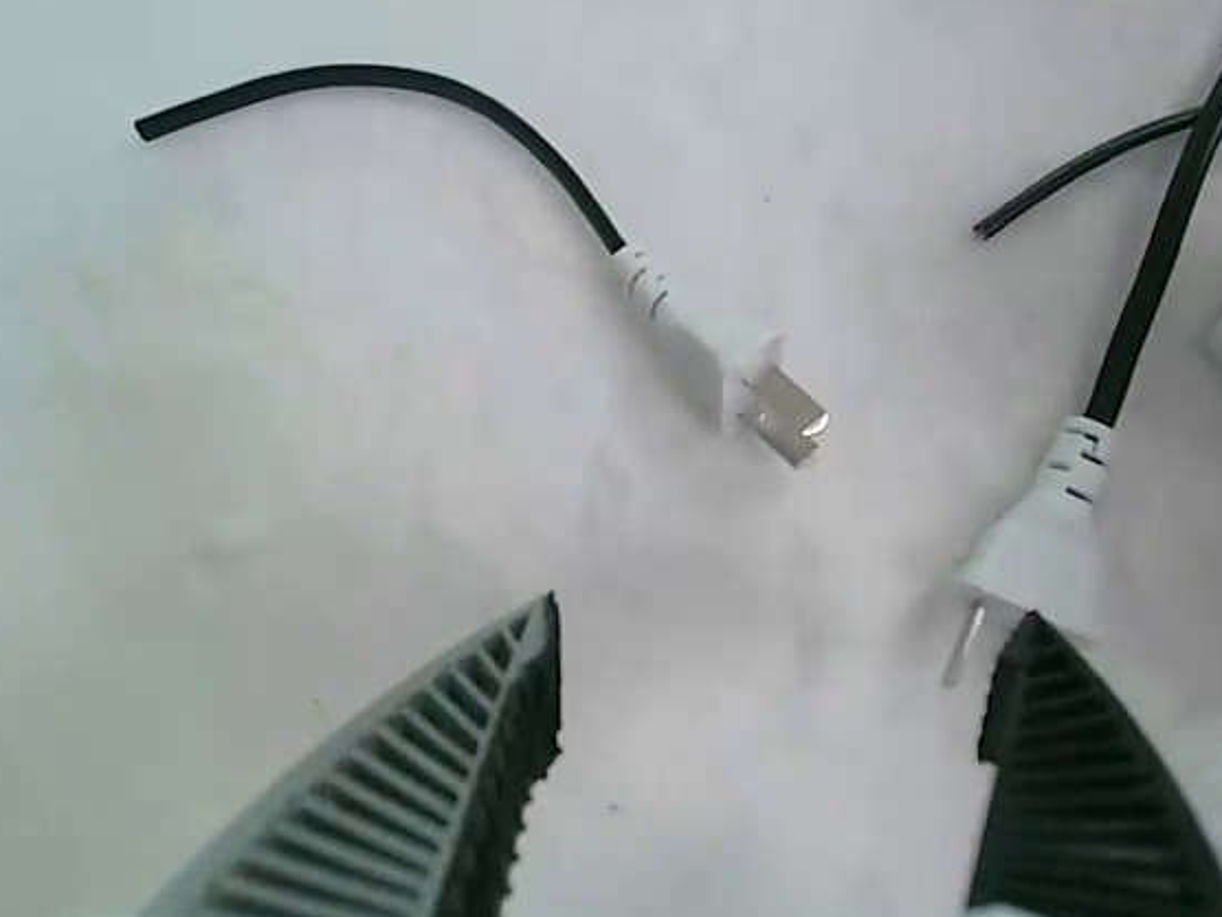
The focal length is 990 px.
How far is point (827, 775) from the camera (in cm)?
16.9
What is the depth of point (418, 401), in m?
0.20
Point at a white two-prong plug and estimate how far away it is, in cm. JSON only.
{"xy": [1029, 564], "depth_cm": 16.3}
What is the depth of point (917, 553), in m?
0.17
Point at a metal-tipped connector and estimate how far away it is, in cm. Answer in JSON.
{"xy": [785, 416], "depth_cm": 16.7}
